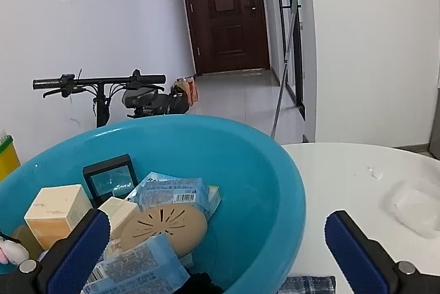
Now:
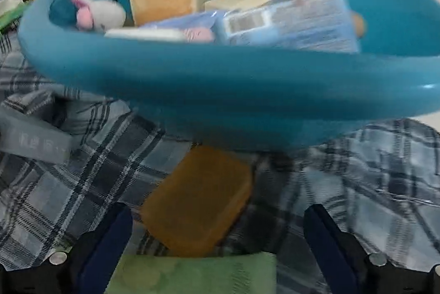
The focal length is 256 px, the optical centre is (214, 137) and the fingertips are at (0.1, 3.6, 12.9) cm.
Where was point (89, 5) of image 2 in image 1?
[1, 246]
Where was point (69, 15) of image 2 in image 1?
out of view
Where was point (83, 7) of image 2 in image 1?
out of view
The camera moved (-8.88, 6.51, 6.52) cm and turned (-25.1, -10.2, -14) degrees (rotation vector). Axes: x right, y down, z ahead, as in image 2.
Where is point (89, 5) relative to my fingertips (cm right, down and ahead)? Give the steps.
Same point in image 1: (1, 246)
Lens distortion: too large to triangulate
Estimated depth ≈ 14.8 cm
Right of the camera ≈ -8.9 cm
Down from the camera ≈ -9.4 cm
Offset = (right, down, depth) − fingertips = (-8.9, -9.4, 14.8) − (0.1, 3.6, 12.9) = (-9.0, -13.0, 1.9) cm
Would the fingertips close on that exact spot? no
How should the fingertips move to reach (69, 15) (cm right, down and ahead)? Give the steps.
Same point in image 1: out of view, so can't triangulate
Estimated depth ≈ 15.2 cm
Right of the camera ≈ -10.8 cm
Down from the camera ≈ -9.1 cm
Offset = (right, down, depth) − fingertips = (-10.8, -9.1, 15.2) − (0.1, 3.6, 12.9) = (-10.9, -12.7, 2.3) cm
Would the fingertips close on that exact spot? no
